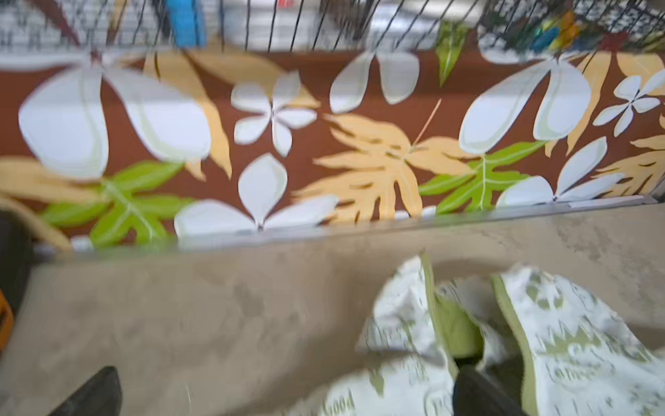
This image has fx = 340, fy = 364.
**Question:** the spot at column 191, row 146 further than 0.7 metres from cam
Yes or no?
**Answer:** no

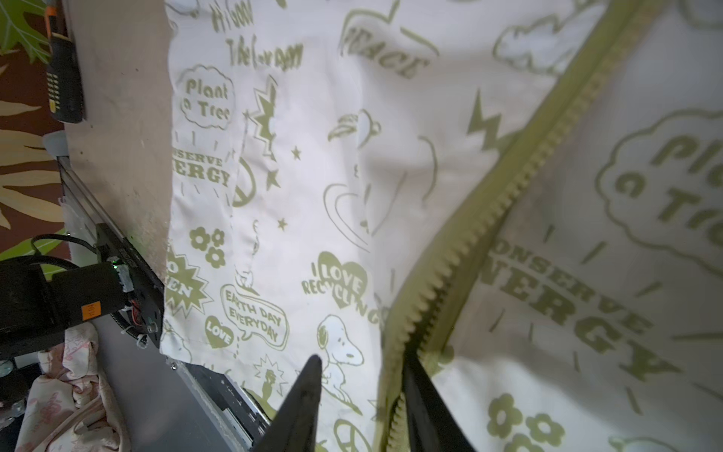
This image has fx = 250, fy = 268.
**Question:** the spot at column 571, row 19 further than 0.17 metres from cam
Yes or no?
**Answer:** no

